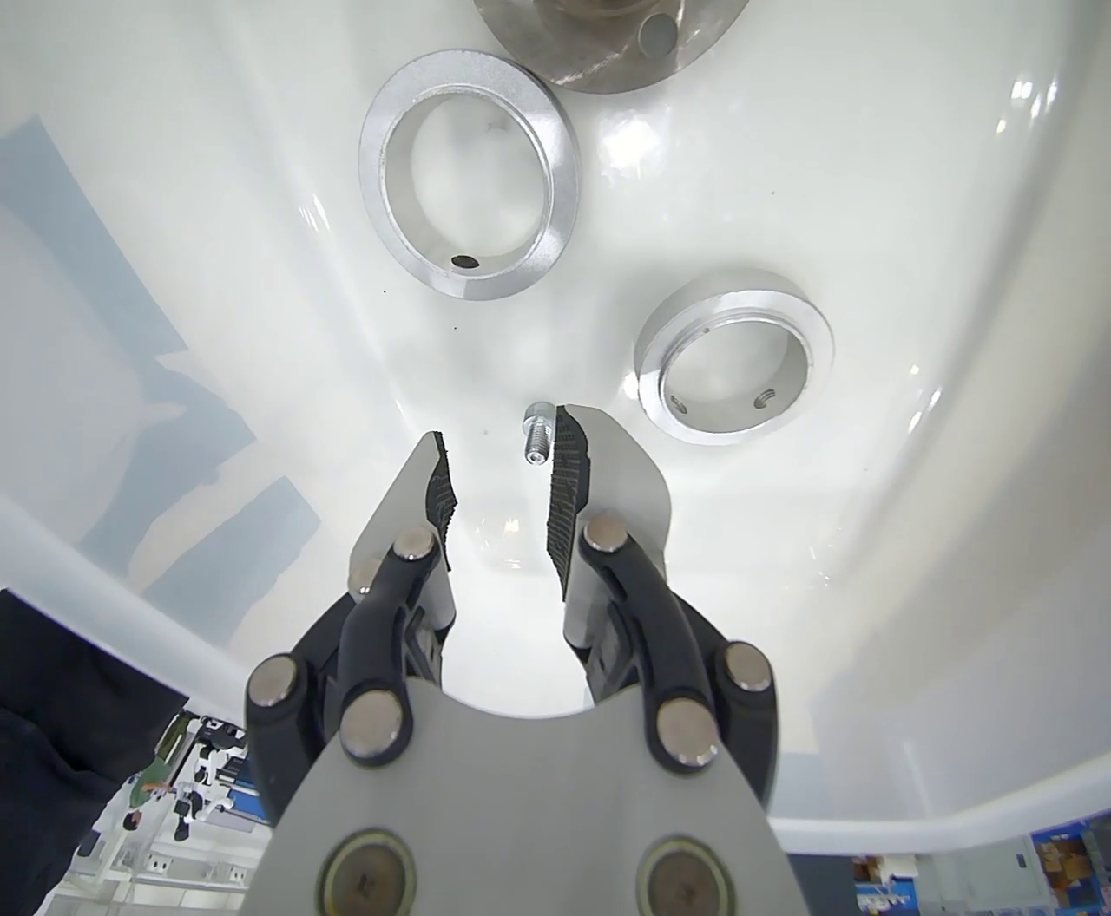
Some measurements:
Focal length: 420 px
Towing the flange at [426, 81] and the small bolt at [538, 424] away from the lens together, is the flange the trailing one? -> yes
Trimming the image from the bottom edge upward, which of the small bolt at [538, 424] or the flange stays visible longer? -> the flange
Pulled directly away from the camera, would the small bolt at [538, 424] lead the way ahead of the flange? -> yes
